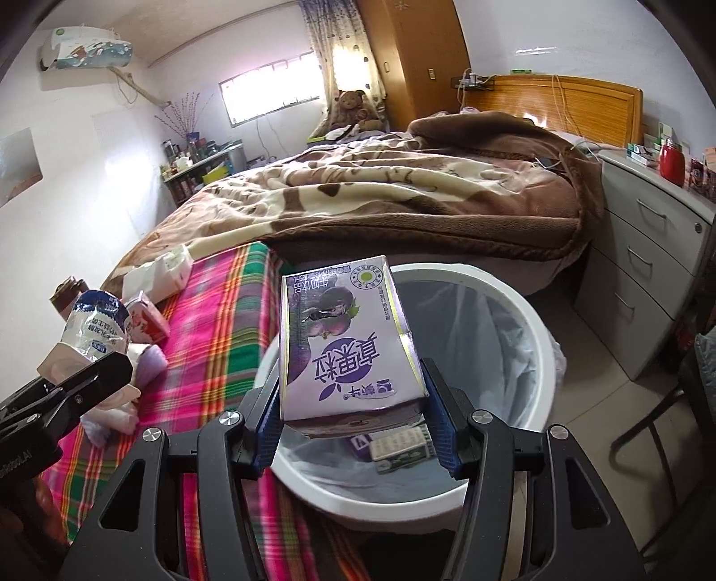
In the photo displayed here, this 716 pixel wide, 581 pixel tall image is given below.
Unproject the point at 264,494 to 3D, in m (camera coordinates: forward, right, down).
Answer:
(0.153, -0.061, 0.141)

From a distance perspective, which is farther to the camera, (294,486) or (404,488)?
(404,488)

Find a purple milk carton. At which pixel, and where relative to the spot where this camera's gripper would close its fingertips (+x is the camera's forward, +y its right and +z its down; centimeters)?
[344,339], offset (-2.8, -0.3, -2.1)

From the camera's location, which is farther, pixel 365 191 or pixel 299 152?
pixel 299 152

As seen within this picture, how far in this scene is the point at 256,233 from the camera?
0.627 m

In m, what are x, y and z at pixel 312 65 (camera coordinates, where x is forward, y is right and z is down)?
(1.879, -0.356, -2.163)

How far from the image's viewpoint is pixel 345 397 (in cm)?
8.8

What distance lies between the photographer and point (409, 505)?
115 millimetres

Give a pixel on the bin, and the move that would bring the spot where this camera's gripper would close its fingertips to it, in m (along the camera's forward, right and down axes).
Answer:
(532, 312), offset (0.055, 0.142, -0.024)

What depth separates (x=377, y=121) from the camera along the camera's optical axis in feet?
6.929

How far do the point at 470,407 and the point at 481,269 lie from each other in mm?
525

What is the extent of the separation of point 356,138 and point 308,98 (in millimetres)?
733

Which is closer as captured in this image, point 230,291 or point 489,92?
point 230,291

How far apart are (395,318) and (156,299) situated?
444mm

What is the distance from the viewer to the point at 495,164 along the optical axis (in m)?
0.715

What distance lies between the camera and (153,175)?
1771 mm

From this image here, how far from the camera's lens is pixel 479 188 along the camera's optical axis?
57.6 cm

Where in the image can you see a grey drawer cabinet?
(648, 250)

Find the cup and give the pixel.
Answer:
[96,328]

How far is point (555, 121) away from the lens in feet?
2.686

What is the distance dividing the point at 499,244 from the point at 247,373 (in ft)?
1.661
